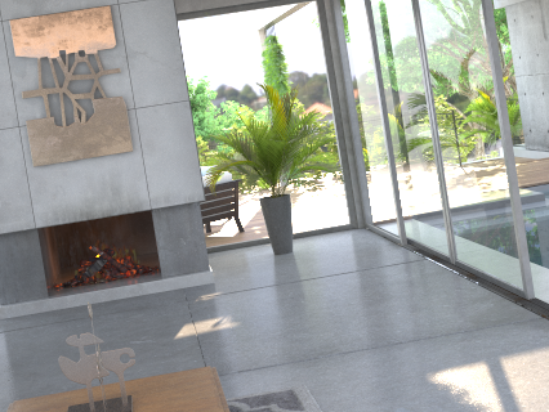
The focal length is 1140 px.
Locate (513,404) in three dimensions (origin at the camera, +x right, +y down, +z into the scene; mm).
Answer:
(1157, 961, 5631)

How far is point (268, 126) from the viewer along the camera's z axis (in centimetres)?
1276

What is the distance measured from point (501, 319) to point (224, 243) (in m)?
5.75

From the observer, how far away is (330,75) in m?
12.8

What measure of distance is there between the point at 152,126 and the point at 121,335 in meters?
2.37

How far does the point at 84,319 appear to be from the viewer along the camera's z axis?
976 centimetres

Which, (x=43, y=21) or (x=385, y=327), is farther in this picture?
(x=43, y=21)

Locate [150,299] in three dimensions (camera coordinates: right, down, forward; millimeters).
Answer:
(-1117, 834, 10297)

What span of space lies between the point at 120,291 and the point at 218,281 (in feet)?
2.99

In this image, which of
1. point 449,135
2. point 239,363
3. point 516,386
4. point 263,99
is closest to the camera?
point 516,386

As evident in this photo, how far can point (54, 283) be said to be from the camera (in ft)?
37.4

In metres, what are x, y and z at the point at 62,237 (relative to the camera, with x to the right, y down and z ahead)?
(-2.32, 0.34, 12.52)

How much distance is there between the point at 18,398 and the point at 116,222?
538 cm

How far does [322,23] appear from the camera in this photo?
500 inches

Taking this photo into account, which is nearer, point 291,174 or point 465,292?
point 465,292

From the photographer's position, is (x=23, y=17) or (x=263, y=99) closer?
(x=23, y=17)

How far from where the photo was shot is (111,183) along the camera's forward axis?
10.5 meters

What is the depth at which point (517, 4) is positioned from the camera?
18986 millimetres

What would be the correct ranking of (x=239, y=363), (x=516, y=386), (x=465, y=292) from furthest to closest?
1. (x=465, y=292)
2. (x=239, y=363)
3. (x=516, y=386)

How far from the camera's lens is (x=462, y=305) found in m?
8.05

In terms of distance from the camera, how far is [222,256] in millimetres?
12311

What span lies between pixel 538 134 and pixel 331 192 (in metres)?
7.33

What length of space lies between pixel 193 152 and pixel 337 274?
5.74 feet
